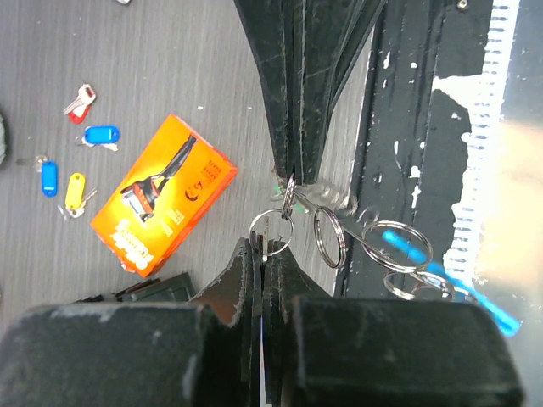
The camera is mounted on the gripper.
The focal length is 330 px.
- Which side of centre would the key at pixel (86, 97) appear on in a copy of this photo wrongly mirrored left-to-right once, left or right?
- Right
- After turning this image 90 degrees to the right, is the orange razor box at pixel (180, 174) in the top or bottom half?
- Top
